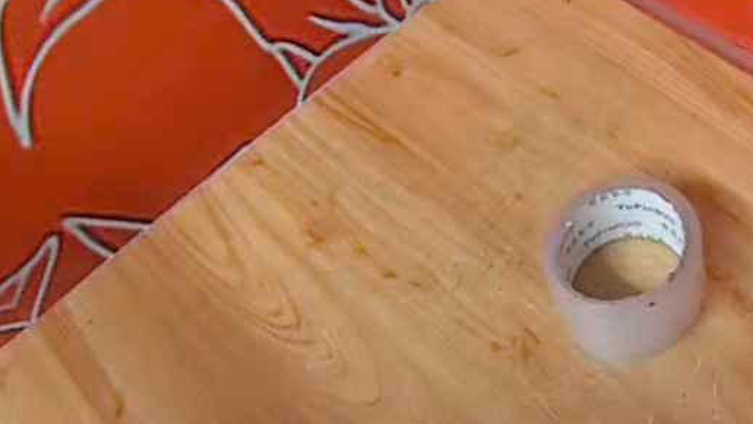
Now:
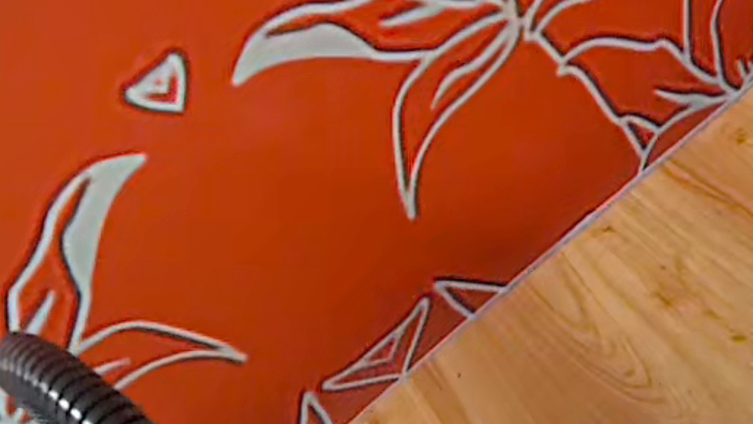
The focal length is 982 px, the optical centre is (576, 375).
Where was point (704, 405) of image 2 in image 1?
[352, 345]
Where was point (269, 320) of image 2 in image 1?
out of view
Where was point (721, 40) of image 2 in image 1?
out of view
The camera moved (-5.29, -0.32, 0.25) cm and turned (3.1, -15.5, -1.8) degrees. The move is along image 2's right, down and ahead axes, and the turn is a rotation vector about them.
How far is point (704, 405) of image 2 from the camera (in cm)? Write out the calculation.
Match in image 1: (352, 345)
Lens distortion: small
With the camera's turn undone = (352, 345) rotated by (-3.1, 15.5, 1.8) degrees = (622, 396)
Disparity in x = 622 - 704 = -82 px
Pixels from centre = 622 - 576 = 46 px
Depth = (focal length · move right - pixels from centre · move ahead) / disparity = (982 · (-5.29) - 46 · 0.25) / (-82) = (-5194.78 - 11.5) / (-82) = -5206.28 / (-82) = 63.5 cm
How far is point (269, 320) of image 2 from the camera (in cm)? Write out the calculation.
Match in image 1: out of view, so can't triangulate
Depth ≈ 74.3 cm
